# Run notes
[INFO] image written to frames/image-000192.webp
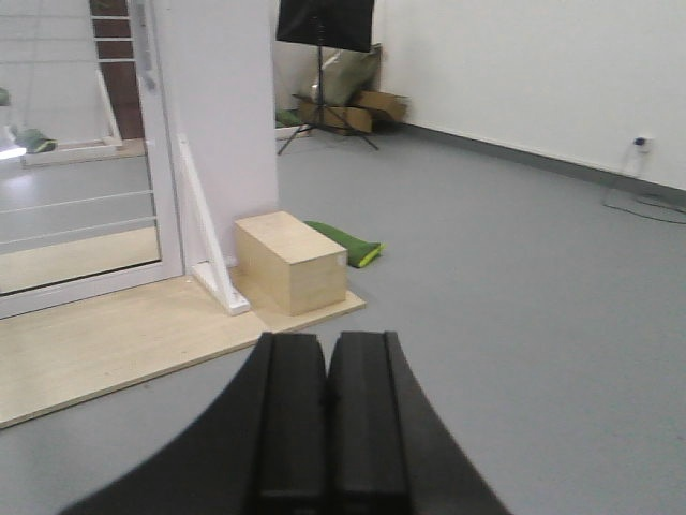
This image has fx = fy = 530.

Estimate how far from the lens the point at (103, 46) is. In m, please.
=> 1.64 m
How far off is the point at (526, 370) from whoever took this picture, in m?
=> 1.63 m
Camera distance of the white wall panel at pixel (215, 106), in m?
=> 1.90 m
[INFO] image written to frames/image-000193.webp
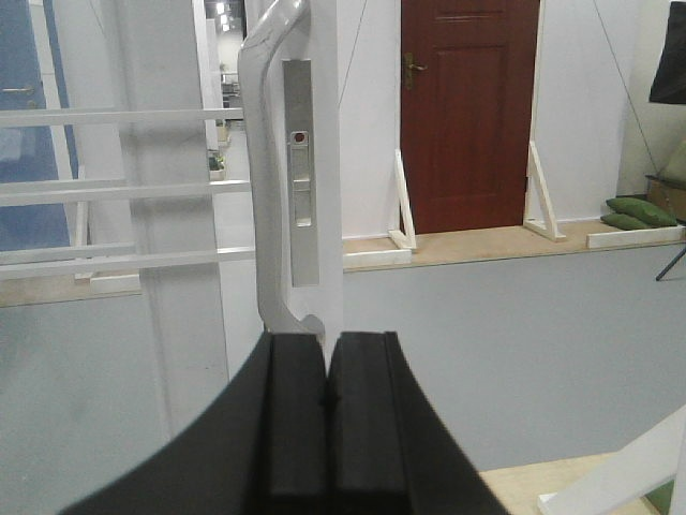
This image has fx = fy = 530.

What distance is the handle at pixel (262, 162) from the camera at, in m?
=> 0.49 m
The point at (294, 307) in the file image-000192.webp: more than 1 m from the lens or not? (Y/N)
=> Y
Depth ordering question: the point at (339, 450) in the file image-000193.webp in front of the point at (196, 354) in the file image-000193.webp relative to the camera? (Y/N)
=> Y
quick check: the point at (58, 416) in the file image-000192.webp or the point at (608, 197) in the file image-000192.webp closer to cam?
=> The point at (58, 416) in the file image-000192.webp
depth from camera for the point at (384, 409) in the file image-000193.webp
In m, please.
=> 0.09 m
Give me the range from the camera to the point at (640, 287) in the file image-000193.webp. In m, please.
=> 2.52 m
